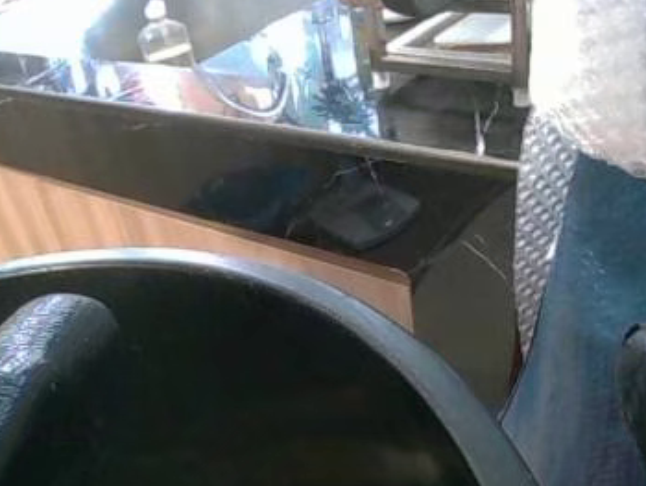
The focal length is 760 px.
Is the camera more than 20 centimeters away from pixel (x=589, y=102)? Yes.
Pixel (x=28, y=187) nearer to the lens than pixel (x=558, y=462)? No.
Pixel (x=87, y=211) vs pixel (x=580, y=231), which is nearer the lens? Pixel (x=580, y=231).
Pixel (x=593, y=54) is how far from the camera (centimeters)? 25.0 centimeters.
Need depth of pixel (x=425, y=87) from the camera. (in centimeters) 54.4 centimeters.
